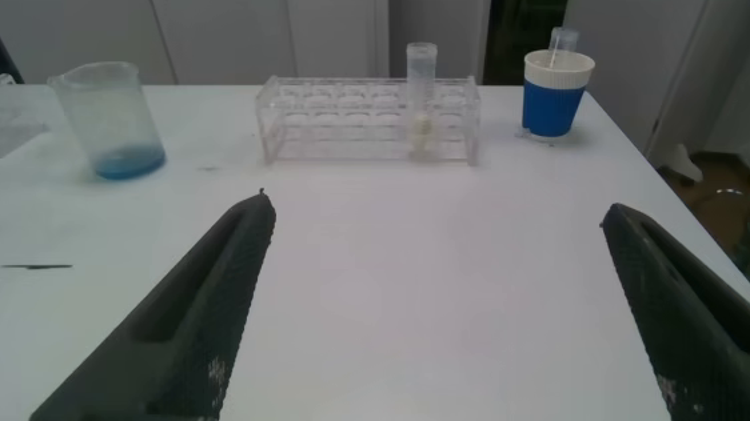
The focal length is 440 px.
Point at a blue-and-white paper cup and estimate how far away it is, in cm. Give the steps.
Pixel: (555, 83)
Edge pixels: (556, 135), (560, 50)
Size in pixels = √((560 − 556)² + (135 − 50)²) = 85 px
Actual size ≈ 9.7 cm
Distance from the camera = focal length × actual size / size in pixels = 440 × 9.7 / 85 = 50.2 cm
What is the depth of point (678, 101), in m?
1.487
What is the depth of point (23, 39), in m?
1.224
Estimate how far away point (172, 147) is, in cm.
52.1
